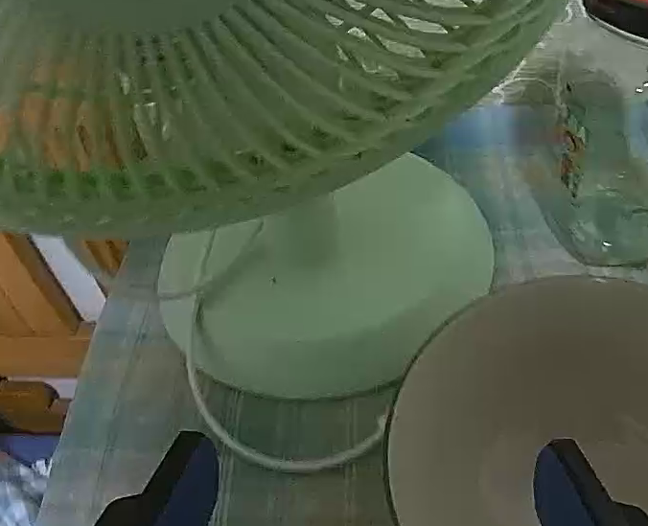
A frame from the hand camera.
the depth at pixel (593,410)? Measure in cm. 18.5 cm
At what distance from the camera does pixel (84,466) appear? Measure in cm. 24.0 cm
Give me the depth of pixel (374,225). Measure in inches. 11.4 in
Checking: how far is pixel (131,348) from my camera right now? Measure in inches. 11.2 in
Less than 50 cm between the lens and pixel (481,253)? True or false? true
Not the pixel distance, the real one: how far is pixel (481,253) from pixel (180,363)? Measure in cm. 15.7 cm
